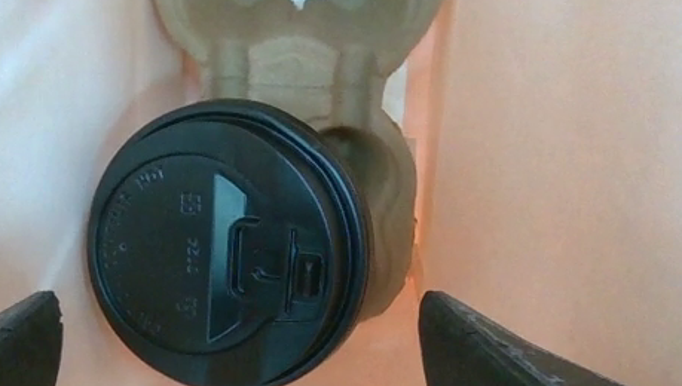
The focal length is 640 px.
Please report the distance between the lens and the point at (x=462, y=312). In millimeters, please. 134
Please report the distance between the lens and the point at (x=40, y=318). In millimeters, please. 124
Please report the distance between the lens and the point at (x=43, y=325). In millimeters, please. 125
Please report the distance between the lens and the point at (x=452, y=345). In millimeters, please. 128
